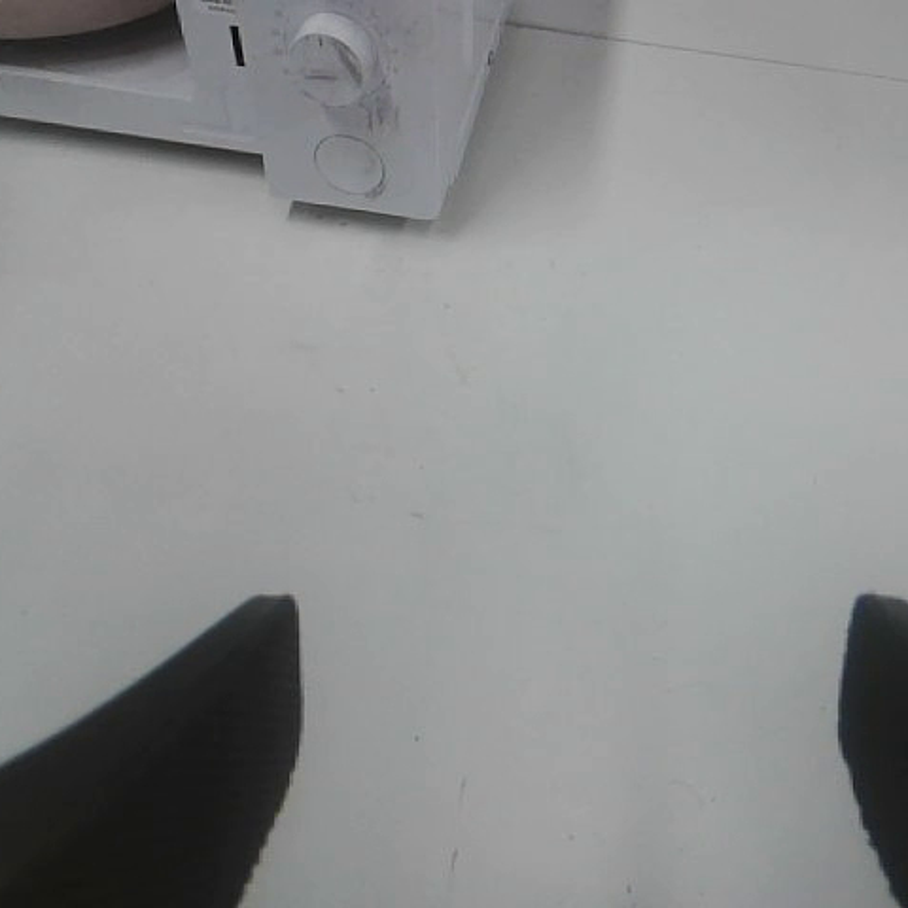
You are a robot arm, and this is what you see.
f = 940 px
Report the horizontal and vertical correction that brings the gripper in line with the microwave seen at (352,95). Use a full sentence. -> The sideways and vertical offset from the gripper's axis to the microwave seen at (352,95) is 9.7cm left and 5.5cm up.
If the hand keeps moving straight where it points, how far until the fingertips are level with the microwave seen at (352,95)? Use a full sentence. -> Along where the gripper points, the separation between its tips and the microwave seen at (352,95) is 36.7cm.
